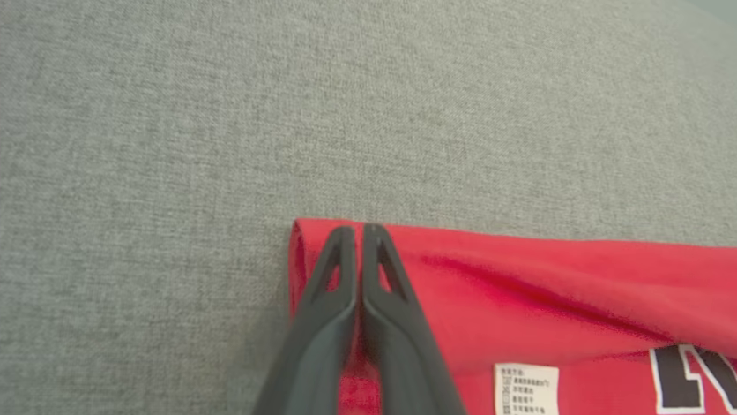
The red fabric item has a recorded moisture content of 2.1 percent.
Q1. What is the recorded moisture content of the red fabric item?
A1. The recorded moisture content of the red fabric item is 2.1 percent.

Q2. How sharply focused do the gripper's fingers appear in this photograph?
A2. Somewhat blurred

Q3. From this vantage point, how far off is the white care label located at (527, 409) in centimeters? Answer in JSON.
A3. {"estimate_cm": 14.4}

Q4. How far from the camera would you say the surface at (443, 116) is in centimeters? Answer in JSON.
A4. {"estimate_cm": 17.8}

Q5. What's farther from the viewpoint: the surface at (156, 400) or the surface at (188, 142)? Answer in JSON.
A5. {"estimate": "surface at (188, 142)"}

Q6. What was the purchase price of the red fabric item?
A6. The photograph cannot tell.

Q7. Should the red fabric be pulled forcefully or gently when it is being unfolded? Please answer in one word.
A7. Gently

